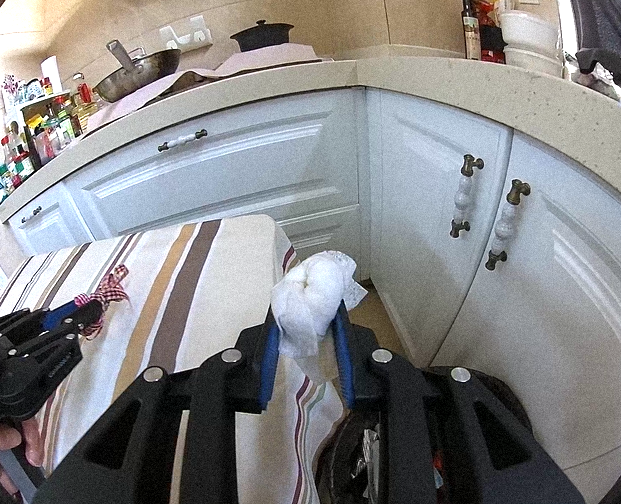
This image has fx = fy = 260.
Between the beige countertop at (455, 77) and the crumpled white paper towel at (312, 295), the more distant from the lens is the beige countertop.
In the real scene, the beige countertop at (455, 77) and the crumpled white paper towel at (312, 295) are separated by 0.287 m, point to point.
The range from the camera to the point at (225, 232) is 0.307 m.
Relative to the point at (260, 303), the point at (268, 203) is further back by 0.421 m.
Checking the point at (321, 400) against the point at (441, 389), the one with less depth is the point at (441, 389).
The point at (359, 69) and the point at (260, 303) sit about 0.500 m from each other.
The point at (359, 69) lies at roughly 0.436 m from the camera.
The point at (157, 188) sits 0.534 m from the camera.
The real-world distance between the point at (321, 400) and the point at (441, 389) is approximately 0.195 m.
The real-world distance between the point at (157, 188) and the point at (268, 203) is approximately 0.285 m.
